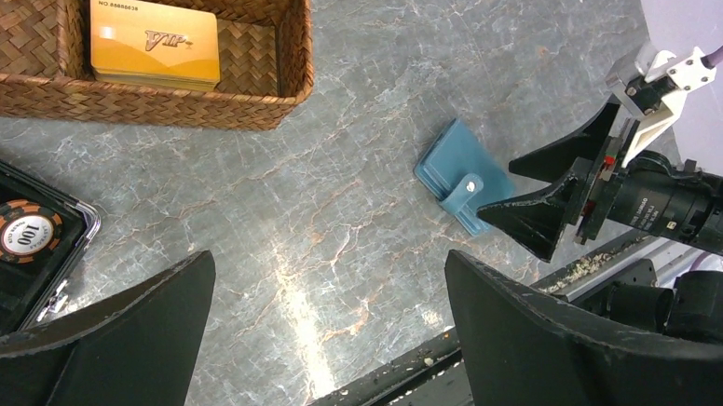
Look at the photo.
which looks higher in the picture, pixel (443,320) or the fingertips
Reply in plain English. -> In the picture, the fingertips appear higher than pixel (443,320).
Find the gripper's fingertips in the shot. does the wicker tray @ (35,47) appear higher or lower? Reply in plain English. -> The wicker tray @ (35,47) is higher in the shot.
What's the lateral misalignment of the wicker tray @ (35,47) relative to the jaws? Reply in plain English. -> Something like 20.5 centimetres left.
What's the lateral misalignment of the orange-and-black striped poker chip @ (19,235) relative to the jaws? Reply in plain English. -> Something like 19.2 centimetres left.
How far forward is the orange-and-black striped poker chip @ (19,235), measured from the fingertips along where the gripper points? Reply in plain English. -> Estimated 6.5 centimetres.
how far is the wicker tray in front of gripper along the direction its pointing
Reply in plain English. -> 18.4 centimetres in the pointing direction.
